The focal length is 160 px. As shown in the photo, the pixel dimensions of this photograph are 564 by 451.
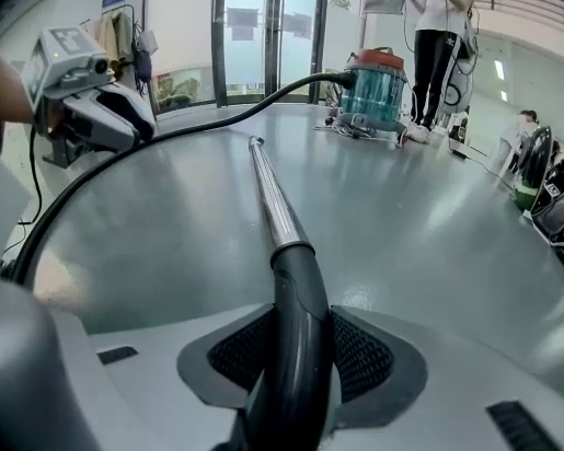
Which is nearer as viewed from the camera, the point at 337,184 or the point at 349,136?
the point at 337,184

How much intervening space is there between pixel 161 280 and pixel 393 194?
0.439 metres

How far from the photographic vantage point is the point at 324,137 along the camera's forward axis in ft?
2.129

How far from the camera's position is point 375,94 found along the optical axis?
0.560m

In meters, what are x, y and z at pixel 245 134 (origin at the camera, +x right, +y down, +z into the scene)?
(-0.168, -0.407, 0.688)

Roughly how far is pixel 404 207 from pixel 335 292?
24.5cm

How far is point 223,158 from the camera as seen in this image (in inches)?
18.43

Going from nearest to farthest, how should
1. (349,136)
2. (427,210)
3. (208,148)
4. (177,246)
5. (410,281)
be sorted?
(410,281) → (177,246) → (427,210) → (208,148) → (349,136)

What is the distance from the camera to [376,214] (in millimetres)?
263

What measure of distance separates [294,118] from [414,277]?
1.160 meters

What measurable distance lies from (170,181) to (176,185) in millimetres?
44

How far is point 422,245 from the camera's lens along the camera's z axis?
204mm

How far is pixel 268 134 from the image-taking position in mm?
677

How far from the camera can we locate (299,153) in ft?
1.583

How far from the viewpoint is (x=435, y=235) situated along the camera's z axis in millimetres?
217

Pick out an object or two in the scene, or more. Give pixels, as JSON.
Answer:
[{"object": "dark curved handle", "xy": [300, 315]}]

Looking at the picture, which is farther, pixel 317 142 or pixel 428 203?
pixel 317 142

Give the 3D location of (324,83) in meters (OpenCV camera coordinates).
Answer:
(0.702, -2.598, 2.405)
